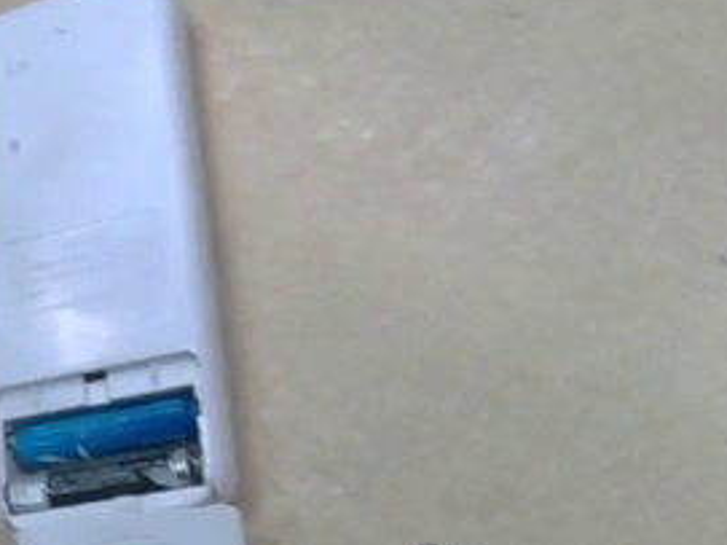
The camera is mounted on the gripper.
The 3D distance between the dark battery located at (x=119, y=481) and the spot at (x=65, y=323) comes to 1.5 inches.
The straight-line distance between the spot at (x=138, y=73) and the spot at (x=307, y=44) is 1.6 inches.
Seen from the camera, the dark battery located at (x=119, y=481) lies at a depth of 9.4 inches.
The distance from the camera to the spot at (x=661, y=200) is 10.1 inches.
Going straight from the spot at (x=596, y=296) to the spot at (x=124, y=420) covers 3.9 inches.
The Euclidean distance from the spot at (x=382, y=12) to the spot at (x=661, y=200) measures 3.1 inches.
The distance from the camera to the spot at (x=382, y=12) comes out to 11.2 inches.
